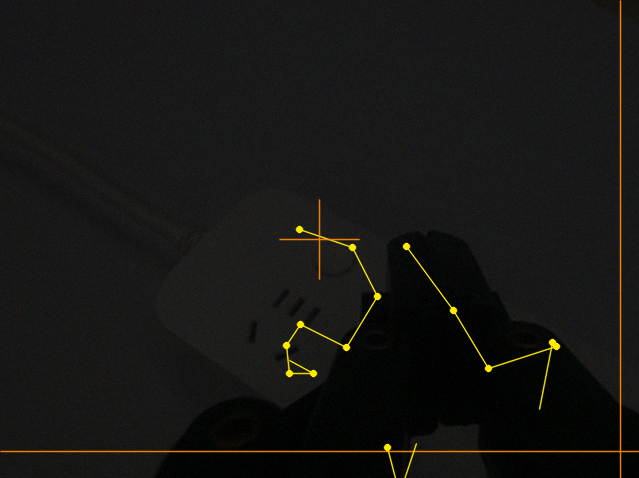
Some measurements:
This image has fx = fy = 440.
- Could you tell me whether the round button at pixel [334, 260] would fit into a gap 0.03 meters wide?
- yes
